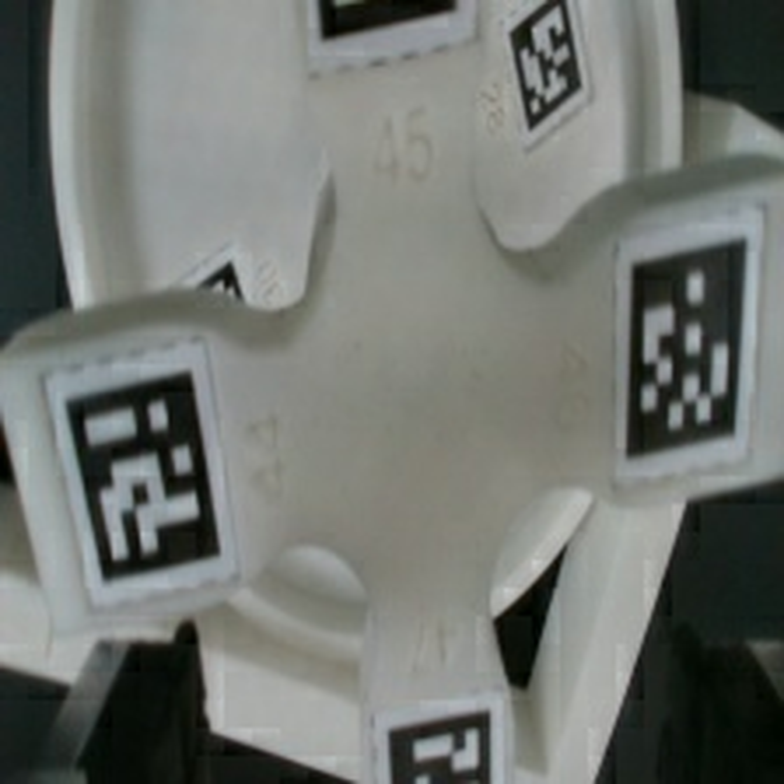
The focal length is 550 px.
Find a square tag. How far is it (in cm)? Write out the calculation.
Location: (138, 435)
Edge pixels: (66, 490), (217, 460)
Apparent size = sqrt((217 - 66)^2 + (490 - 460)^2) = 154 px
True size ≈ 2.4 cm
Depth = focal length * true size / apparent size = 550 * 2.4 / 154 = 8.6 cm
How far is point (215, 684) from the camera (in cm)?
20.1
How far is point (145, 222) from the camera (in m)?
0.186
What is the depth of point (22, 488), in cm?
8.8
